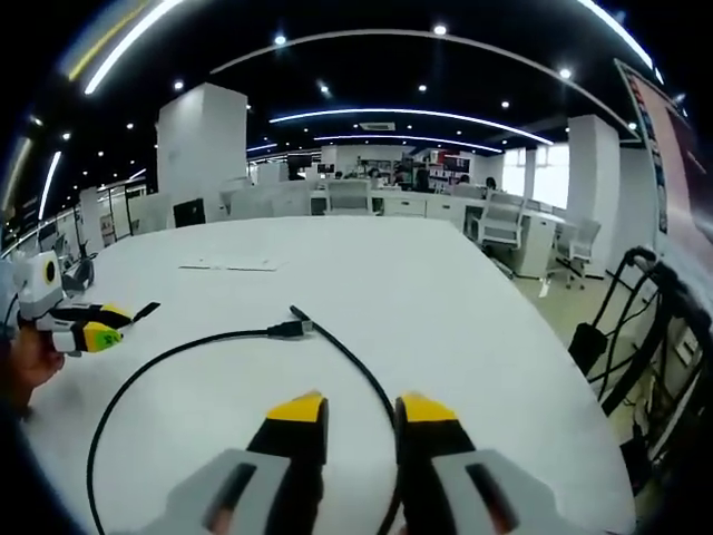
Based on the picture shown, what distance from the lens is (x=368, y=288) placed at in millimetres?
372

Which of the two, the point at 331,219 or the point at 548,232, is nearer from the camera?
the point at 331,219

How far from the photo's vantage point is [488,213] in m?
2.004

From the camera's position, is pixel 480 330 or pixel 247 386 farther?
pixel 480 330

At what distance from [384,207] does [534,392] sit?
2.284 metres

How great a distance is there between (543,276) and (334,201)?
8.682 feet

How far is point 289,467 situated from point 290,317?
24.3cm

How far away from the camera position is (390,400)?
18.1 centimetres

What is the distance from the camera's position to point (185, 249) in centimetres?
64.3

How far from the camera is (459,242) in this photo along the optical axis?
64.4 centimetres

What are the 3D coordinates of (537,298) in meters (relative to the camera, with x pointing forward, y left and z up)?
(1.924, -1.858, -0.137)

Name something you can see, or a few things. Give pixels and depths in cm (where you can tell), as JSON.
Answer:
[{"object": "cable", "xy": [168, 353]}, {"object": "plugs", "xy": [291, 328], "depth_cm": 25.3}]

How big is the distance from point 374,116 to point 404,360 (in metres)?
6.337

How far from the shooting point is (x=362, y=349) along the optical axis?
242mm

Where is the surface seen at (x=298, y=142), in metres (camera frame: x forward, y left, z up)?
(5.621, 1.727, 4.062)

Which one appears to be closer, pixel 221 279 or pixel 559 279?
pixel 221 279

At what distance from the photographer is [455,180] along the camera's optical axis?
4649 mm

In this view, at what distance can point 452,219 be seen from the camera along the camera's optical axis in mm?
2179
